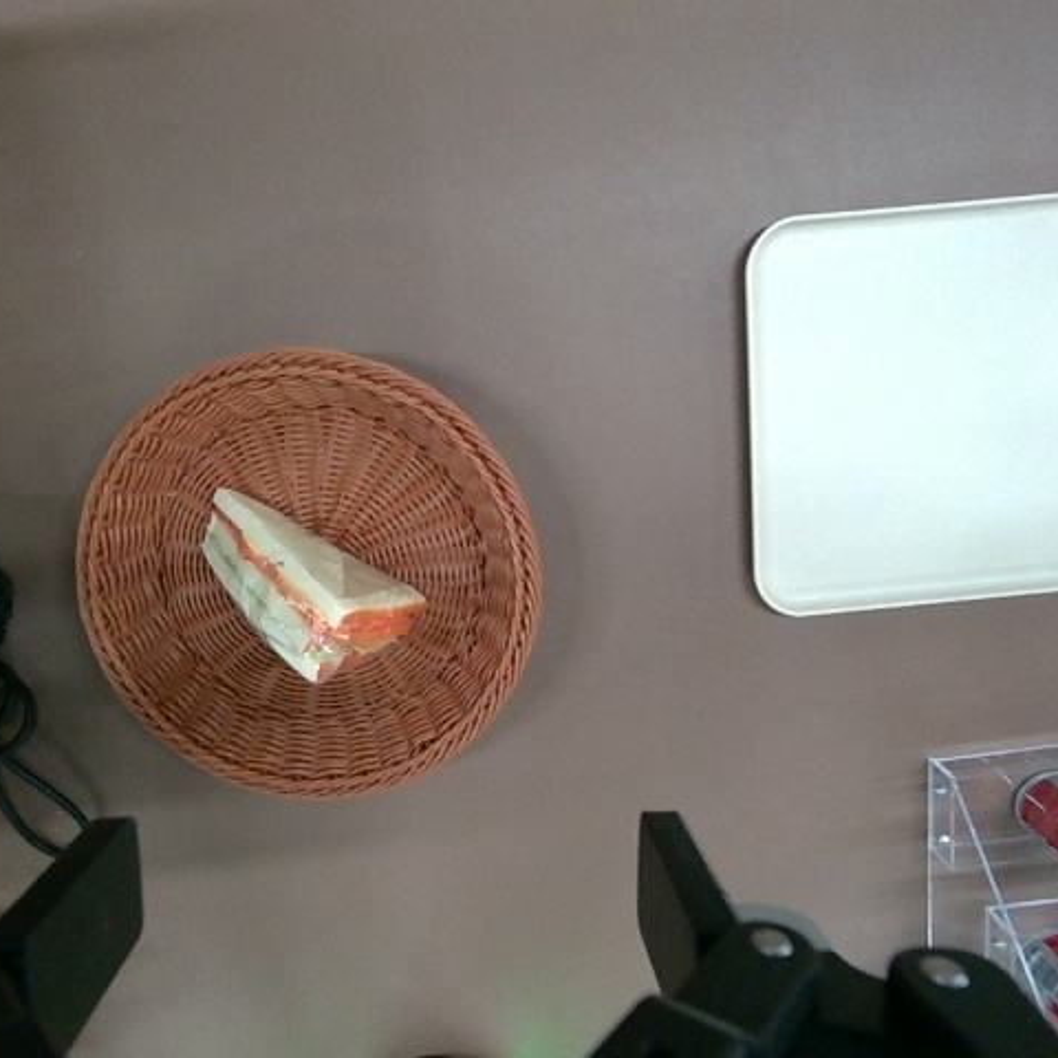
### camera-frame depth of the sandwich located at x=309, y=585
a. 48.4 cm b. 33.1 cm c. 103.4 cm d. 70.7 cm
a

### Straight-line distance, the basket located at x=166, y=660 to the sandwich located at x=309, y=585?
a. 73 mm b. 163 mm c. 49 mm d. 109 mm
b

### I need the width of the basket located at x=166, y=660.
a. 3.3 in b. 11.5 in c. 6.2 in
b

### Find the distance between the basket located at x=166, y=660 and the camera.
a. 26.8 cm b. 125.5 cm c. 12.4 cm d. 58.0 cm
d

